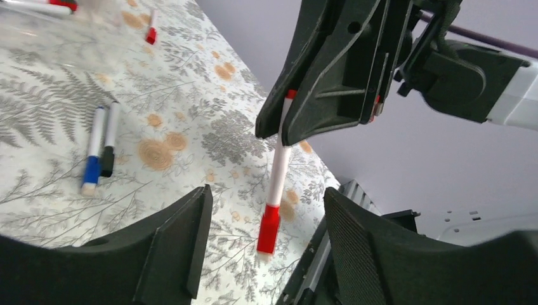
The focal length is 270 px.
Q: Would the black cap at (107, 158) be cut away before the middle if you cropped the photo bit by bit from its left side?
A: yes
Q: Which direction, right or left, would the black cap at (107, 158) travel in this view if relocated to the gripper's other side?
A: right
